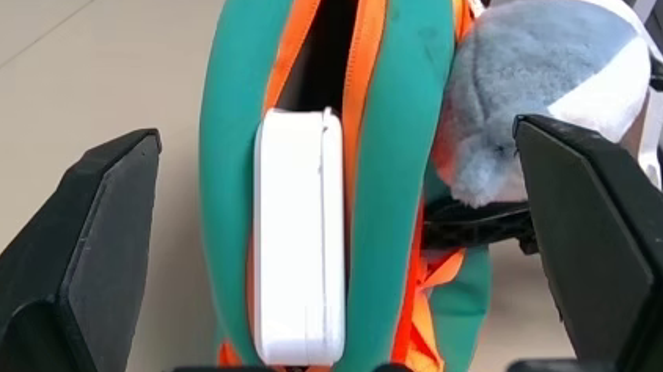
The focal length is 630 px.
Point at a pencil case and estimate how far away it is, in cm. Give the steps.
Pixel: (299, 236)
Edge pixels: (296, 112), (296, 366)
Size in the image = 366 - 112 = 254 px
True size ≈ 8.4 cm
Depth = focal length · true size / size in the image = 630 · 8.4 / 254 = 20.8 cm
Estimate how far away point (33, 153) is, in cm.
46.4
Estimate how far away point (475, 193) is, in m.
0.20
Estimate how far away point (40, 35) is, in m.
0.61
